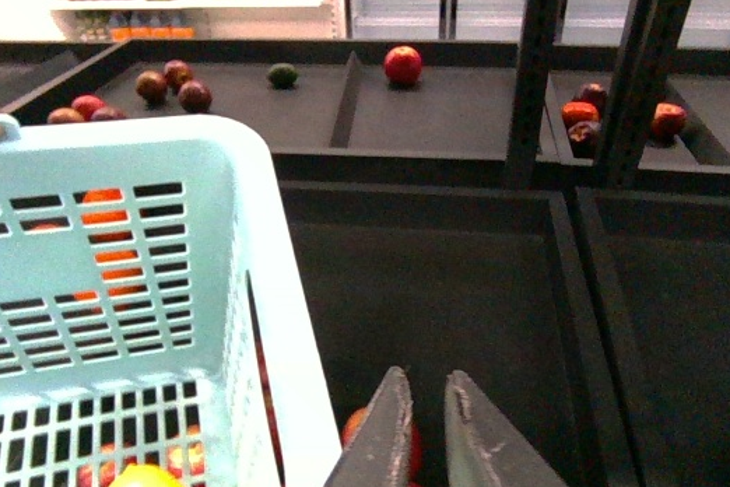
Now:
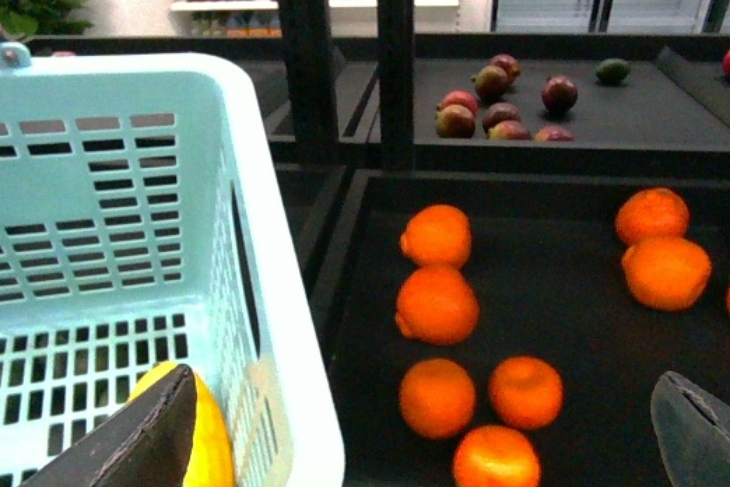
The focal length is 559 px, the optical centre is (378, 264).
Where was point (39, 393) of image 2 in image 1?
[40, 480]
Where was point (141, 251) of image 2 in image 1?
[149, 319]
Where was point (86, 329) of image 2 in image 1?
[90, 402]
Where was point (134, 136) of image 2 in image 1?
[139, 207]
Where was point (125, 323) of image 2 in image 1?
[132, 394]
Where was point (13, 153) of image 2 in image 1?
[4, 230]
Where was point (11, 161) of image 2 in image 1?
[3, 238]
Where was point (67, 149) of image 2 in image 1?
[65, 223]
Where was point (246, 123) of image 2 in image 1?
[264, 203]
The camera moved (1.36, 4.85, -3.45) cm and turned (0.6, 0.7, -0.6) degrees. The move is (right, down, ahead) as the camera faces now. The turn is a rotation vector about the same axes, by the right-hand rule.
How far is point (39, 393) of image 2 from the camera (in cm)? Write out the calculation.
Match in image 1: (40, 480)
Lens distortion: small
With the camera's turn undone = (40, 480) rotated by (-0.6, -0.7, 0.6) degrees = (27, 485)
Parallax in y = 485 − 393 = 92 px
Pixels from centre = 485 − 264 = 221 px
Depth = (focal length × move down − pixels from centre × move ahead) ÷ parallax = (559 × 4.85 − 221 × (-3.45)) ÷ 92 = (2711.15 − (-762.45)) ÷ 92 = 3473.6 ÷ 92 = 37.8 cm
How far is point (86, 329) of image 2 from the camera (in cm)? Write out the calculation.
Match in image 1: (90, 402)
Lens distortion: small
With the camera's turn undone = (90, 402) rotated by (-0.6, -0.7, 0.6) degrees = (79, 406)
Parallax in y = 406 − 329 = 77 px
Pixels from centre = 406 − 264 = 142 px
Depth = (focal length × move down − pixels from centre × move ahead) ÷ parallax = (559 × 4.85 − 142 × (-3.45)) ÷ 77 = (2711.15 − (-489.9)) ÷ 77 = 3201.05 ÷ 77 = 41.6 cm
